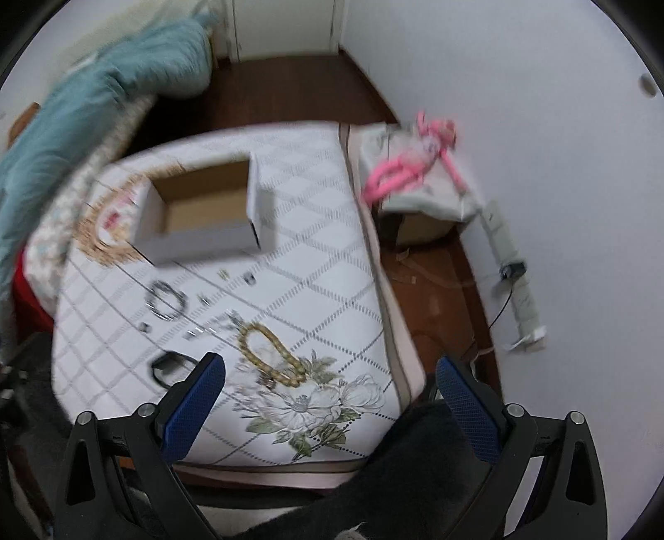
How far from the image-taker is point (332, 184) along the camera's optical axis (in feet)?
1.27

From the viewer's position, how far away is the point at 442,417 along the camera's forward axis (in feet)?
0.81

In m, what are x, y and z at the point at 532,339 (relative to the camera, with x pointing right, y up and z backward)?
(0.488, -0.137, -0.465)

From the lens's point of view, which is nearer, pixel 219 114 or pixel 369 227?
pixel 369 227

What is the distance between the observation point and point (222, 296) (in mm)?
309

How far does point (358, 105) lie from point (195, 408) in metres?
1.55

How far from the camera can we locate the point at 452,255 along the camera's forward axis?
84.8cm

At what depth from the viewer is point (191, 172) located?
1.037 ft

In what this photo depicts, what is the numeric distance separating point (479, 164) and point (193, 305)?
795 mm

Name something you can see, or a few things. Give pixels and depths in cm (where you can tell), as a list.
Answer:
- bead bracelet (267, 355)
- box (199, 214): 34.9 cm

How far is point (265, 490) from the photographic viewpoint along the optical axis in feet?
0.85

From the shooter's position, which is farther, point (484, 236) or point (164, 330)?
point (484, 236)

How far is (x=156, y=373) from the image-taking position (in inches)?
10.30

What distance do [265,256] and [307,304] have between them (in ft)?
0.29

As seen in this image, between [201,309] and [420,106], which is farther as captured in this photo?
[420,106]

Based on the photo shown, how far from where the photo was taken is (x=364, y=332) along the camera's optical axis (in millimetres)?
307

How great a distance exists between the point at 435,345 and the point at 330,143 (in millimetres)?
644

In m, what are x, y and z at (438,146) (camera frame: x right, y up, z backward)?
(0.345, 0.436, -0.684)
